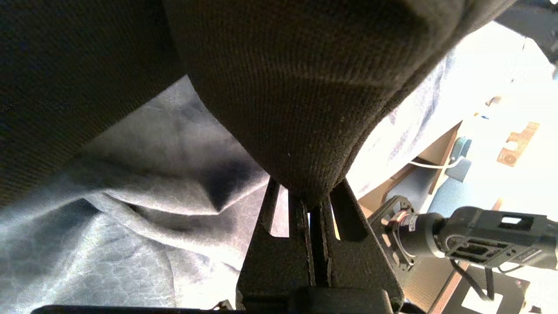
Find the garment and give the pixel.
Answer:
(296, 87)

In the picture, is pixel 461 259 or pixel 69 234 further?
pixel 461 259

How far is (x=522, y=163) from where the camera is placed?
1.355 m

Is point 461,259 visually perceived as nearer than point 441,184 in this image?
Yes

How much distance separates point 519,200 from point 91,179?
1821 millimetres

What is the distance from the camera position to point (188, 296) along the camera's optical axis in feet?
0.600

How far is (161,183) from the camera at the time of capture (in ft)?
0.401

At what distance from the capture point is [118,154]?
0.365 ft

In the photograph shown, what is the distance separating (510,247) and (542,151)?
1248 millimetres

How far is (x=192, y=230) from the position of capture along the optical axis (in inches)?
5.54

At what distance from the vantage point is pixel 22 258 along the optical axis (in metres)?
0.097

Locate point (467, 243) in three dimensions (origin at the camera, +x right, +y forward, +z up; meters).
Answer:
(0.299, 0.451, -0.133)

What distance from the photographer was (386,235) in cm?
53.7

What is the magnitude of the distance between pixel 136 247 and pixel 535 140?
1708 millimetres

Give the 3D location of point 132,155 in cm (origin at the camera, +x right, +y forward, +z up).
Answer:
(-6.0, 11.5, 0.2)

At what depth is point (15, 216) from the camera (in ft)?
0.304

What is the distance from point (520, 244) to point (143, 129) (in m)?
0.516

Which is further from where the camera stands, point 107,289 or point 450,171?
point 450,171
